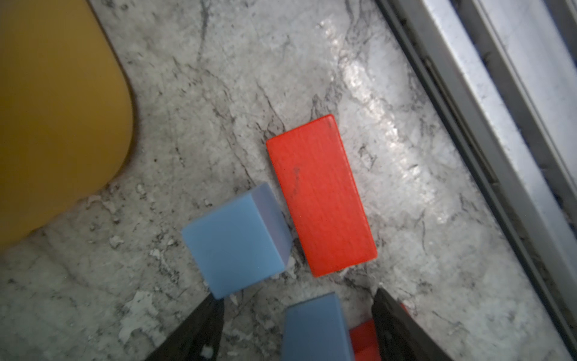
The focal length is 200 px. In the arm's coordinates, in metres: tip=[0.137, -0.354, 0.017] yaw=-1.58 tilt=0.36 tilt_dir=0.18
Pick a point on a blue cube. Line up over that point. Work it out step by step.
Blue cube: at (238, 244)
Where the gripper would land: (295, 290)
Error right in the image ≈ -0.018 m
Error up in the image ≈ 0.034 m
Image right, in the arm's axes = (cos(yaw), sin(yaw)) = (cos(-1.58), sin(-1.58)) = (-0.009, -1.000)
Image up, in the arm's axes = (-sin(yaw), cos(yaw)) = (1.000, -0.009)
Move = error right * image right + error up * image up = -0.018 * (-0.009, -1.000) + 0.034 * (1.000, -0.009) = (0.034, 0.018) m
Target = tip + move = (0.137, -0.354) + (0.034, 0.018) = (0.171, -0.336) m
Length of the move = sqrt(0.034^2 + 0.018^2) = 0.038 m
Lined up already (within 0.02 m)? 0.038 >= 0.02, so no
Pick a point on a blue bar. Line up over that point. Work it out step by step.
Blue bar: at (314, 328)
Where the gripper would land: (295, 290)
Error right in the image ≈ 0.009 m
Error up in the image ≈ -0.007 m
Image right, in the arm's axes = (cos(yaw), sin(yaw)) = (cos(-1.58), sin(-1.58)) = (-0.009, -1.000)
Image up, in the arm's axes = (-sin(yaw), cos(yaw)) = (1.000, -0.009)
Move = error right * image right + error up * image up = 0.009 * (-0.009, -1.000) + (-0.007) * (1.000, -0.009) = (-0.007, -0.009) m
Target = tip + move = (0.137, -0.354) + (-0.007, -0.009) = (0.130, -0.363) m
Length of the move = sqrt((-0.007)^2 + (-0.009)^2) = 0.011 m
Lined up already (within 0.02 m)? 0.011 < 0.02, so yes
